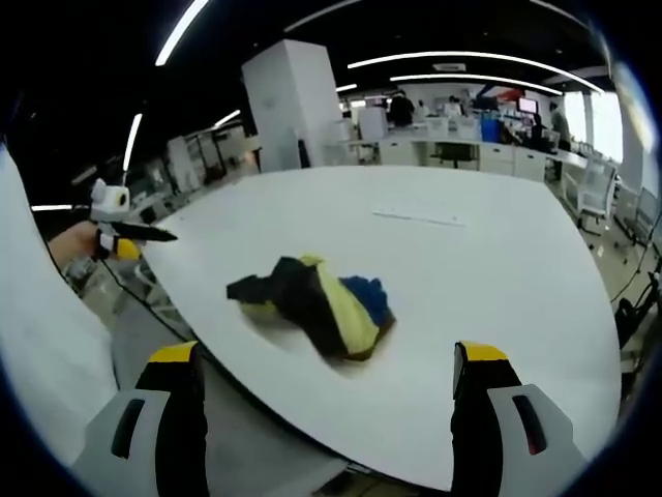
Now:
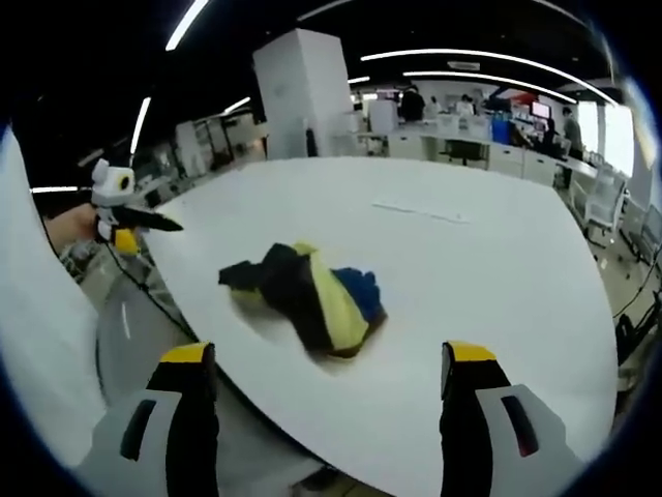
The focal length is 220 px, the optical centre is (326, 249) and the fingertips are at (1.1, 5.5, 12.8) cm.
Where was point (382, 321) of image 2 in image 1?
[391, 324]
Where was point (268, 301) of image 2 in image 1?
[281, 313]
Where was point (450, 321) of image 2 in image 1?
[455, 321]
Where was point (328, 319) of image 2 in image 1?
[341, 326]
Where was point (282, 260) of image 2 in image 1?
[290, 272]
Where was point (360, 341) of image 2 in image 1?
[372, 344]
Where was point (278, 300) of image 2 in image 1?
[290, 311]
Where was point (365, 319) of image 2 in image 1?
[375, 324]
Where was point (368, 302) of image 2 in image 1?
[377, 307]
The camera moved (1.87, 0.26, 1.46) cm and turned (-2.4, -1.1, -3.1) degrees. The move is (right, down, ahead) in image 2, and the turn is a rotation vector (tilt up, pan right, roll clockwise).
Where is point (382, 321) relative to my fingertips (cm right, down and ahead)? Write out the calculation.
Match in image 1: (391, 324)
Lens distortion: small
With the camera's turn undone = (391, 324) rotated by (2.4, 1.1, 3.1) degrees = (391, 318)
Parallax in x = 391 - 382 = 9 px, too small to triangulate
Estimated depth ≈ 31.4 cm
Right of the camera ≈ 8.4 cm
Down from the camera ≈ 10.9 cm
From the fingertips = (right, down, depth) - fingertips = (8.4, 10.9, 31.4) - (1.1, 5.5, 12.8) = (7.3, 5.4, 18.6) cm
Between the fingers? no
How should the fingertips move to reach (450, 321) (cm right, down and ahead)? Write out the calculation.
Match in image 1: (455, 321)
Lens distortion: too large to triangulate
Estimated depth ≈ 28.4 cm
Right of the camera ≈ 18.8 cm
Down from the camera ≈ 10.9 cm
From the fingertips = (right, down, depth) - fingertips = (18.8, 10.9, 28.4) - (1.1, 5.5, 12.8) = (17.7, 5.4, 15.6) cm
Between the fingers? no
